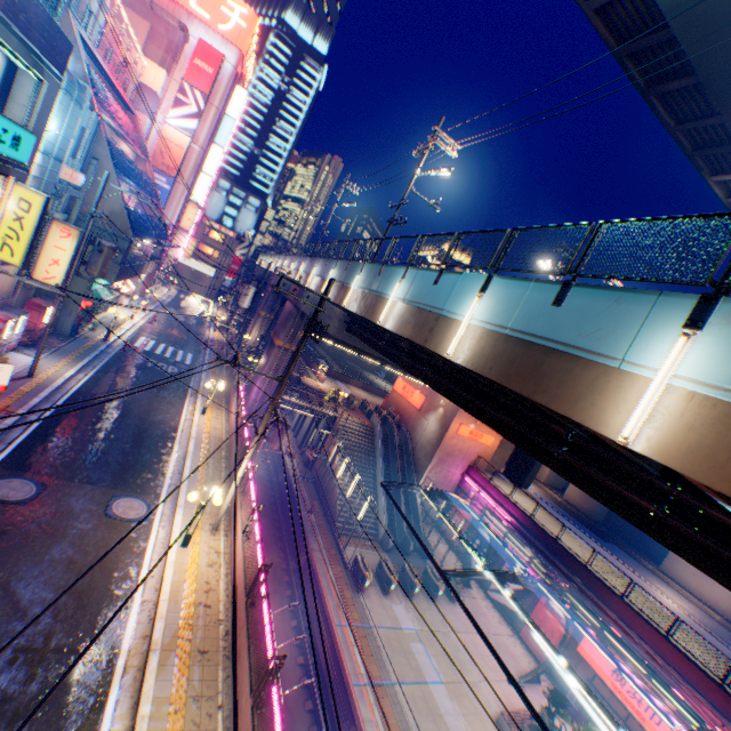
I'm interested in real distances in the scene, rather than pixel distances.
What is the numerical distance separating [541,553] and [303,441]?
23.6m

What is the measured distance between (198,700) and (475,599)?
83.1 feet

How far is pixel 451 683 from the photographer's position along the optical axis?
1955cm

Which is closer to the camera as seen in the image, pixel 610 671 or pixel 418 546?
pixel 610 671

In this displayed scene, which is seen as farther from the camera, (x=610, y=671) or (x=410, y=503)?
(x=410, y=503)

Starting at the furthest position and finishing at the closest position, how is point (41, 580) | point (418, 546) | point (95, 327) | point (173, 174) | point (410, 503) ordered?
point (173, 174) → point (410, 503) → point (418, 546) → point (95, 327) → point (41, 580)

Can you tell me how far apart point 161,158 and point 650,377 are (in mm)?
47328

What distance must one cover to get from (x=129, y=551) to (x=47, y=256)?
16118mm

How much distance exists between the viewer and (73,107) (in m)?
15.6

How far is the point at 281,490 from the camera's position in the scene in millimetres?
32125

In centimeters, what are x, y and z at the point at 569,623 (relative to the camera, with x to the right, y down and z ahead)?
(1226, 1549, 2198)

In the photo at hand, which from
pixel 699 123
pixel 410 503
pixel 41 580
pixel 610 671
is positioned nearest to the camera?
pixel 41 580

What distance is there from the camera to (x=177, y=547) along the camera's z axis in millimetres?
11852

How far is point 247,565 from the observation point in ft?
35.3

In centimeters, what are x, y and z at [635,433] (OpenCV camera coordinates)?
(411, 103, 556)

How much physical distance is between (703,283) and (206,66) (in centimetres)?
4870

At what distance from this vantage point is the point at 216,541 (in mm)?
12844

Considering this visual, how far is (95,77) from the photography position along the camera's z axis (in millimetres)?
21656

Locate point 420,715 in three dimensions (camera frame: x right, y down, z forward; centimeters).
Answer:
(258, 1633, 1705)

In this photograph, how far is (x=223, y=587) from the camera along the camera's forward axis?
36.9 ft

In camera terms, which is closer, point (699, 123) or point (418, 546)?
point (699, 123)

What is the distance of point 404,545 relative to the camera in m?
29.3

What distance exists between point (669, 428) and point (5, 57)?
1749cm
